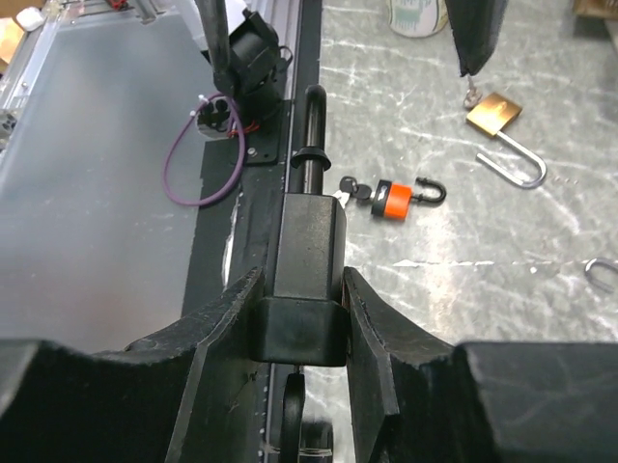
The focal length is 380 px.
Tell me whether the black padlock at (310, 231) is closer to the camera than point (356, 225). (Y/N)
Y
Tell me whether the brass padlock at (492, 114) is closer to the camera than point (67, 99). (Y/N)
Y
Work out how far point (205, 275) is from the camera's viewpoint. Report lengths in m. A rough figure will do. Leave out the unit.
0.48
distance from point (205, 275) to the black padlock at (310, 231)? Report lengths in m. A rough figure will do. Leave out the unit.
0.39
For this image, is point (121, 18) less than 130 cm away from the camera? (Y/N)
Y
